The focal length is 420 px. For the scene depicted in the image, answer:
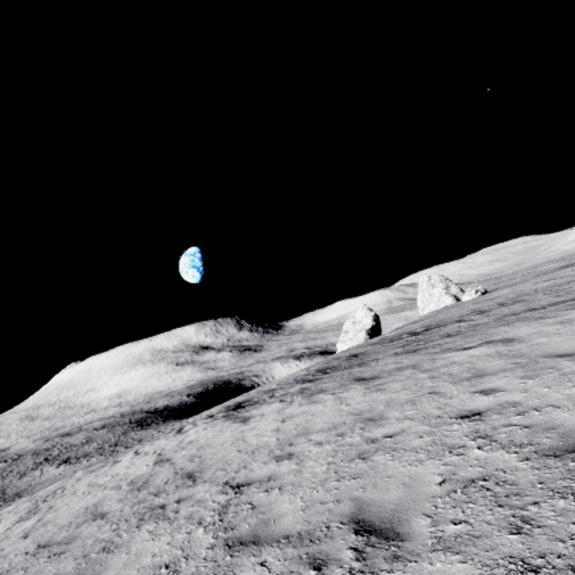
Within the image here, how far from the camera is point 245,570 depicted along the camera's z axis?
4.57 m

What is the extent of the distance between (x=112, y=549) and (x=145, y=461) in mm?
6914

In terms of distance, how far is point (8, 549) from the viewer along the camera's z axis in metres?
8.95

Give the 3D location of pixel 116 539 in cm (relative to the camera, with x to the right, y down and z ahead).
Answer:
(-287, 431, 706)

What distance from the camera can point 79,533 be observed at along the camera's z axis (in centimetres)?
817

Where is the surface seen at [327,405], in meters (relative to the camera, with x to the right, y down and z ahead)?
(1.10, 3.24, 11.10)

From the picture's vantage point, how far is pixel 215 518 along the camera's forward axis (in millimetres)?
6326

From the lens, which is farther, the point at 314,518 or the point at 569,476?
the point at 314,518

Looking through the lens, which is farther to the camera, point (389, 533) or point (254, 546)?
point (254, 546)

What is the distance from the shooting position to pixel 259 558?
471cm

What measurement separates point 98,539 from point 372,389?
686 centimetres

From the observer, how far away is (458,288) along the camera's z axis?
56858 millimetres

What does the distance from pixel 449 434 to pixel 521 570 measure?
3.23 meters

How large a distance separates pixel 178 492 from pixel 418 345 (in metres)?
10.4

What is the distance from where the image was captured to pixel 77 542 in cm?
763

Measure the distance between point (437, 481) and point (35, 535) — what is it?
29.3ft

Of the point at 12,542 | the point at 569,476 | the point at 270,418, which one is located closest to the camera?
the point at 569,476

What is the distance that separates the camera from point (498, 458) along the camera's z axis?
197 inches

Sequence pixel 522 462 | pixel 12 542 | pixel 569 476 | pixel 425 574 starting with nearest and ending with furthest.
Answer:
pixel 425 574, pixel 569 476, pixel 522 462, pixel 12 542

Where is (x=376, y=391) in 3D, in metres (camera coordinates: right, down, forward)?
(2.33, 2.75, 10.67)

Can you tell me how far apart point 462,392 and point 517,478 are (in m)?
3.69

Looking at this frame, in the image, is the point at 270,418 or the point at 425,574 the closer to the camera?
the point at 425,574

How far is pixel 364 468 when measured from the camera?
245 inches
